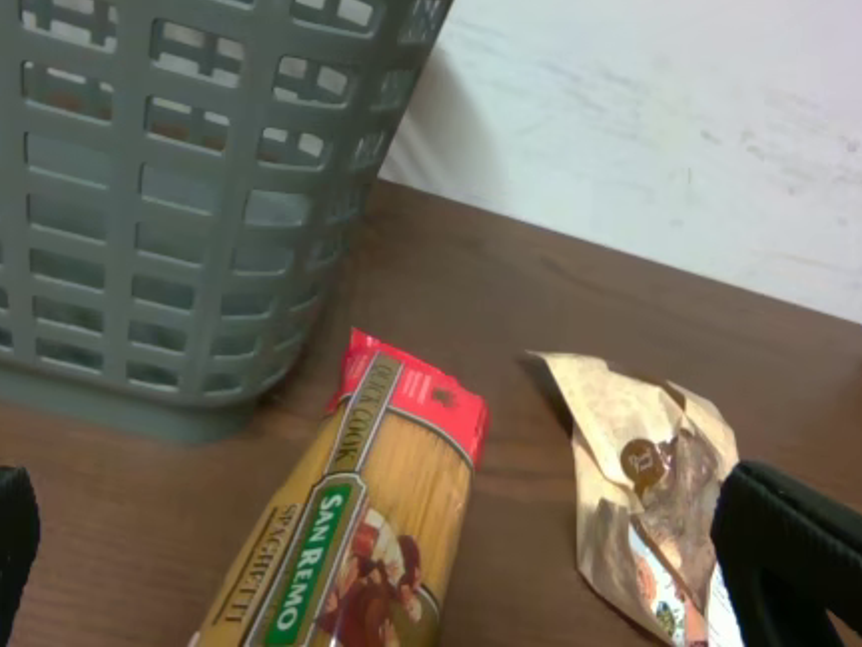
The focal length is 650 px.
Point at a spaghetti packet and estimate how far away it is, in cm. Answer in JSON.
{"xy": [338, 574], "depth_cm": 22.1}
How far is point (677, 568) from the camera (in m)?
0.282
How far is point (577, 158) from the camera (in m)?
0.602
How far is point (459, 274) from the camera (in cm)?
51.3
